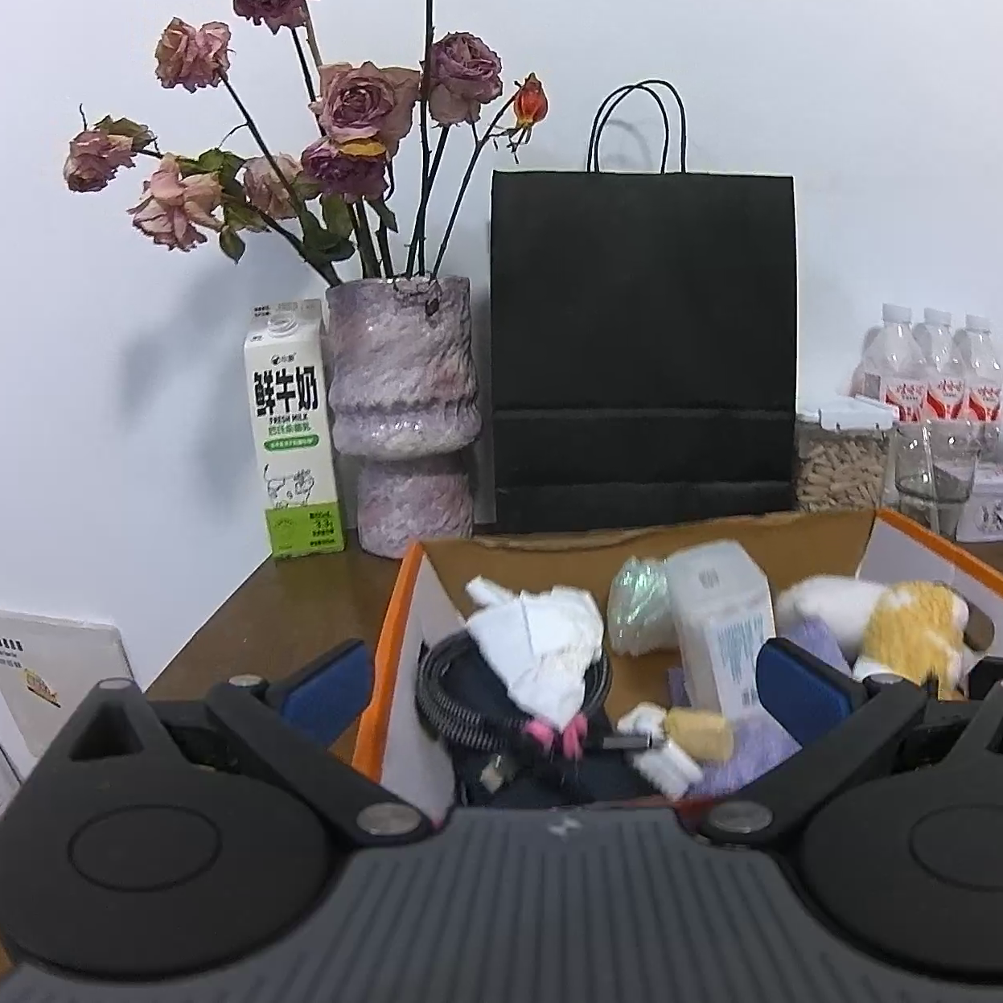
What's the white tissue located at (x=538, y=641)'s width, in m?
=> approximately 0.047 metres
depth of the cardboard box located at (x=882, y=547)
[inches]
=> approximately 15.3 inches
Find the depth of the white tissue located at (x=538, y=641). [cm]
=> approximately 24.2 centimetres
